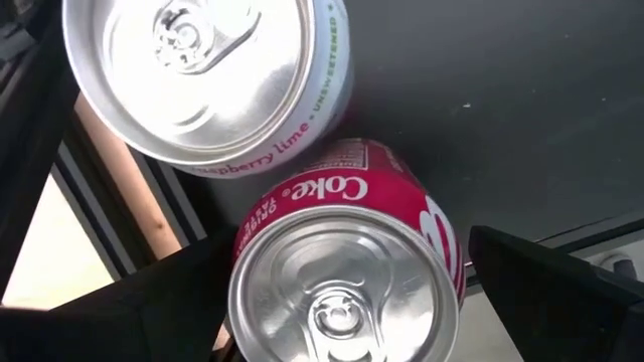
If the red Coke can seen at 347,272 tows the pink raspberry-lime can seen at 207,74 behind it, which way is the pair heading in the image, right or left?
right
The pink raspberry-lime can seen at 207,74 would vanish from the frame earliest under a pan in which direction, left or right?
right
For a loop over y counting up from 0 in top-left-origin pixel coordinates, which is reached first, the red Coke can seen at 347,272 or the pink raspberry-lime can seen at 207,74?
the pink raspberry-lime can
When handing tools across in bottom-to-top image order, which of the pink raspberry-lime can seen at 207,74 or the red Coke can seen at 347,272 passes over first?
the red Coke can
